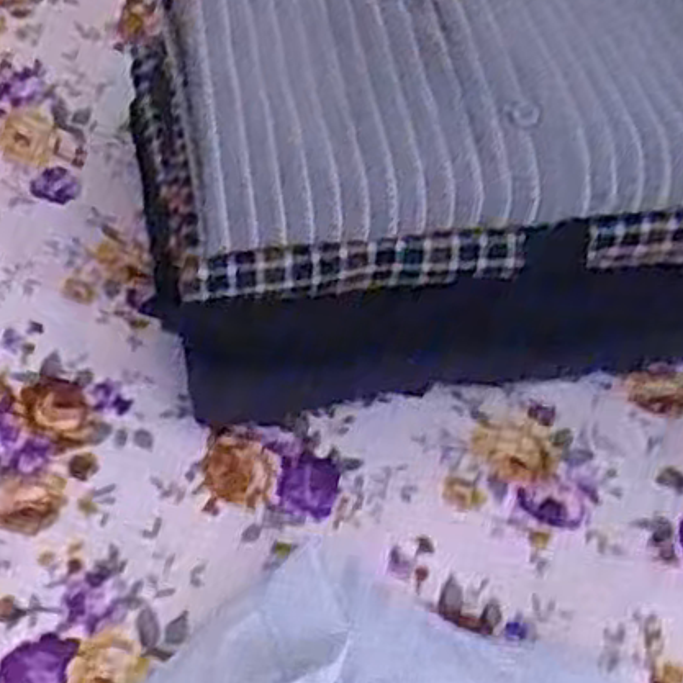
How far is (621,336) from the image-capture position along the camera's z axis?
20.51 inches

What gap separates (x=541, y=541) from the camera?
1.565 ft

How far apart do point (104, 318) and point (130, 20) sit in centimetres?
20.3

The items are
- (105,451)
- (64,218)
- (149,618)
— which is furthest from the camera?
(64,218)

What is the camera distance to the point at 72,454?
0.490 m

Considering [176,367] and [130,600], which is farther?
[176,367]

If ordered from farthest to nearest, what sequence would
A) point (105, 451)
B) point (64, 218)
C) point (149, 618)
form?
point (64, 218), point (105, 451), point (149, 618)

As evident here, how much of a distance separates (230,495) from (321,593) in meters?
0.061

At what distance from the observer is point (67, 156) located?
0.591 m

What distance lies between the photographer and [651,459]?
503 mm

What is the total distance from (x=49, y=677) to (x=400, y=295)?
0.205 meters

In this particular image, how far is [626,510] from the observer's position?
0.487m

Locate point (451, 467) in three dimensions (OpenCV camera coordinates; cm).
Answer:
(4.6, 5.3, 49.1)

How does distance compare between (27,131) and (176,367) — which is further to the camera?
(27,131)

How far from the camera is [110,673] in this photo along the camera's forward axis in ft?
1.424

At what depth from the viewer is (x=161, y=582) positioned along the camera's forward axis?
1.491ft

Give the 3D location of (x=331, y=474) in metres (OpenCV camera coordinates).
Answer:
(-0.004, 0.055, 0.485)

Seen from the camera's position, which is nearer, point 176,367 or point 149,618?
point 149,618

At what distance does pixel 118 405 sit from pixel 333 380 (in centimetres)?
9.5

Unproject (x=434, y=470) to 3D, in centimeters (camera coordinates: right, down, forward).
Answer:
(3.9, 5.4, 49.0)

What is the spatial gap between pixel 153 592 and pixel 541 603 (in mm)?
153

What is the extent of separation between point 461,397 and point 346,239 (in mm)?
105

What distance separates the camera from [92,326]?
53.3 cm
